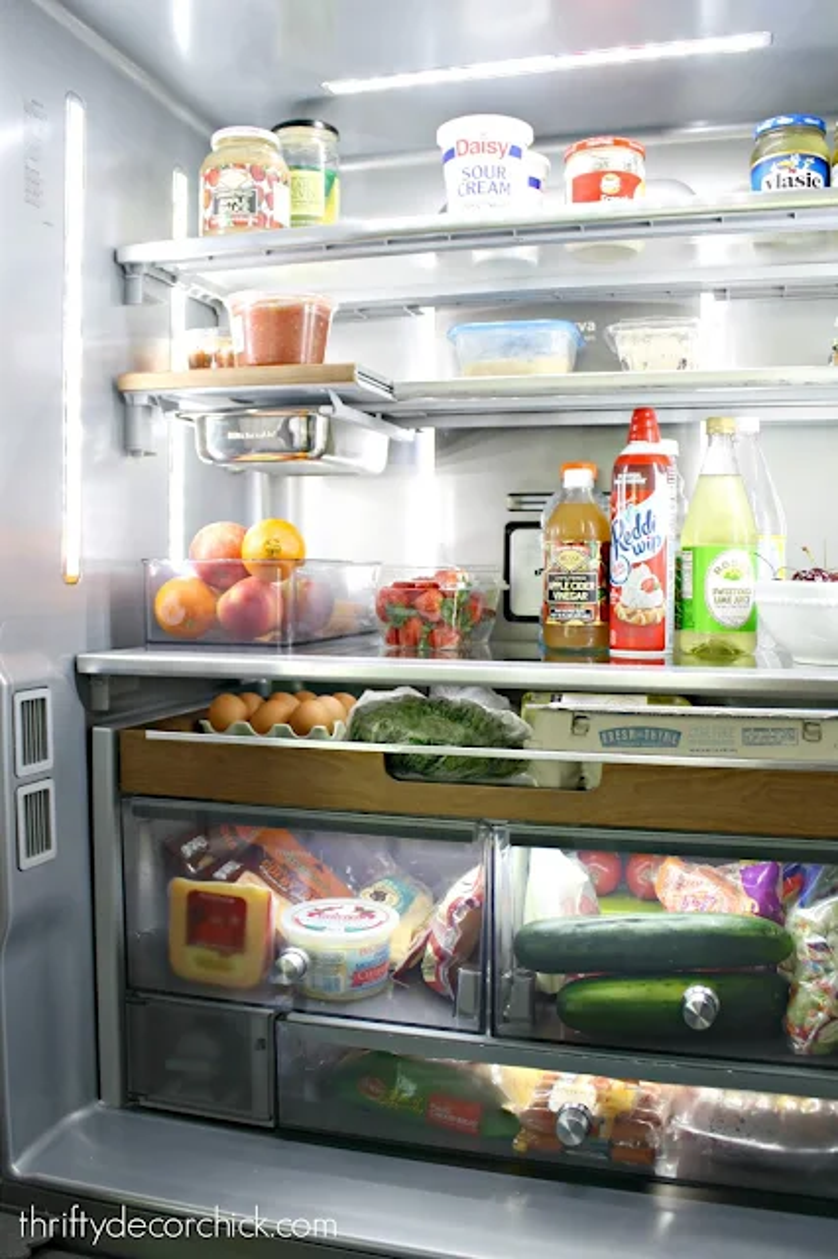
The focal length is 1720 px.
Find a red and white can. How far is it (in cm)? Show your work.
Pixel: (642, 545)
Endpoints: (640, 659), (644, 408)
Apparent size = sqrt((644 - 640)^2 + (659 - 408)^2) = 251 px
Physical size: about 23.3 cm
Distance = focal length * physical size / apparent size = 1720 * 23.3 / 251 = 159.7 cm
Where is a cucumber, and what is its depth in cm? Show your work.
Pixel: (650, 943)
Endpoints: (516, 947), (791, 941)
Apparent size = sqrt((791 - 516)^2 + (947 - 941)^2) = 275 px
Physical size: about 24.2 cm
Distance = focal length * physical size / apparent size = 1720 * 24.2 / 275 = 151.4 cm
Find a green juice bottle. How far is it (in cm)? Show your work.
Pixel: (718, 559)
Endpoints: (717, 661), (722, 418)
Apparent size = sqrt((722 - 717)^2 + (661 - 418)^2) = 243 px
Physical size: about 22.9 cm
Distance = focal length * physical size / apparent size = 1720 * 22.9 / 243 = 162.1 cm
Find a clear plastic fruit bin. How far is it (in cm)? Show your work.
Pixel: (256, 602)
Endpoints: (146, 604), (374, 600)
Apparent size = sqrt((374 - 146)^2 + (604 - 600)^2) = 228 px
Physical size: about 22.7 cm
Distance = focal length * physical size / apparent size = 1720 * 22.7 / 228 = 171.2 cm
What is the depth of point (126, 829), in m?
1.655
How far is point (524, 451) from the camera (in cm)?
191.4
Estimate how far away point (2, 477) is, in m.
1.546
